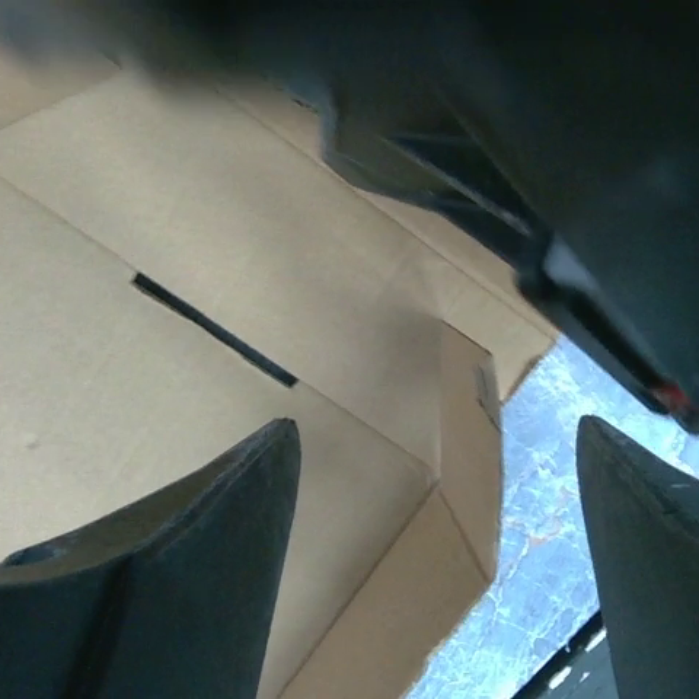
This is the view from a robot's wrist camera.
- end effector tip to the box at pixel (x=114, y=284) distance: 0.128 m
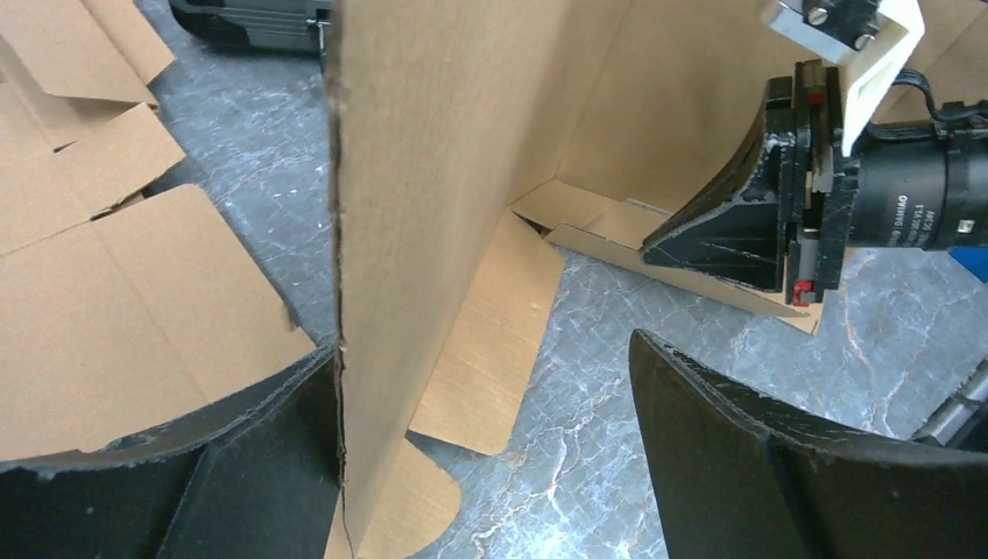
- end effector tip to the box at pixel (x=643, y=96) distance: 0.254 m
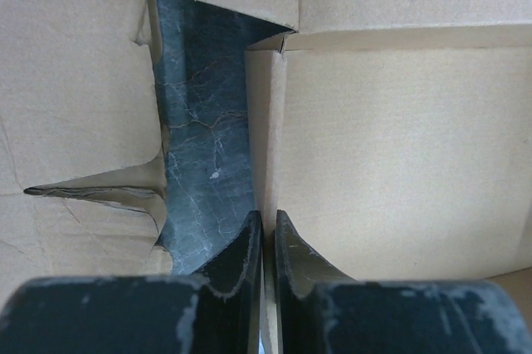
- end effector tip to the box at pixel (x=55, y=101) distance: 0.098 m
